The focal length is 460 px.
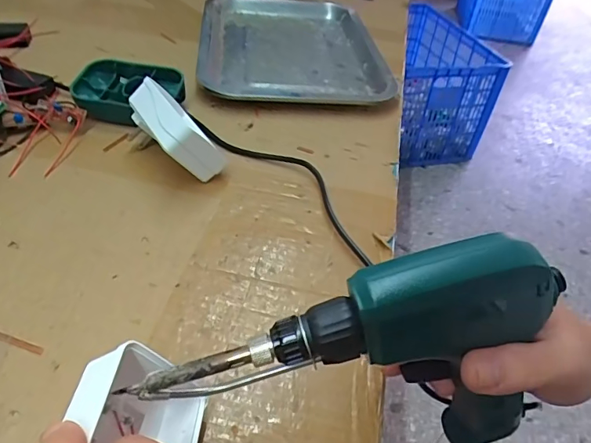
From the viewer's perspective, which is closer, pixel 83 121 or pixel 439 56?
pixel 83 121

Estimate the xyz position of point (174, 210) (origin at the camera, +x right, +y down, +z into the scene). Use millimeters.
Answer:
(-89, -8, 340)

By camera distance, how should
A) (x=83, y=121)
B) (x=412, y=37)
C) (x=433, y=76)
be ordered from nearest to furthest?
(x=83, y=121)
(x=433, y=76)
(x=412, y=37)

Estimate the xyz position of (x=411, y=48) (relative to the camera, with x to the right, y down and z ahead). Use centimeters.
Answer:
(61.7, -91.6, 241.7)

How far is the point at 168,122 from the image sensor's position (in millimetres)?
333

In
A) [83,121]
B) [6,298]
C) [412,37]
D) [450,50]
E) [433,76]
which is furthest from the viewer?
[412,37]

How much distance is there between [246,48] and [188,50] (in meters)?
0.070

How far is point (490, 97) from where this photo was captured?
1858 mm

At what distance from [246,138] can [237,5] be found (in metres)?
0.352

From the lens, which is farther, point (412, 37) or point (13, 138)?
point (412, 37)

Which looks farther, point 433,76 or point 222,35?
point 433,76

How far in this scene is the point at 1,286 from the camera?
27.7 centimetres

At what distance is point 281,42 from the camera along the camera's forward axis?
0.590 metres

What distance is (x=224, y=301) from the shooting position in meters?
0.281

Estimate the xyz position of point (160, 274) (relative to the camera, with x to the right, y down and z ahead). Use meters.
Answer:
(-0.086, 0.034, 0.294)

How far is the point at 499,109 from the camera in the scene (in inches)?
93.34

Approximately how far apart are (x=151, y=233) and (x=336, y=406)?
0.561 ft

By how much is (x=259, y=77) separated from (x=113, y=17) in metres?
0.263

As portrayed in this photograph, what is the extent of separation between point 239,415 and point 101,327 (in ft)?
0.308

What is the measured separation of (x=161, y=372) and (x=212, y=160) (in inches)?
7.65

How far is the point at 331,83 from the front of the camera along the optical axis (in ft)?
1.679

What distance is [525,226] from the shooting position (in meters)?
1.648

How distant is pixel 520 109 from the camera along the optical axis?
8.328 ft
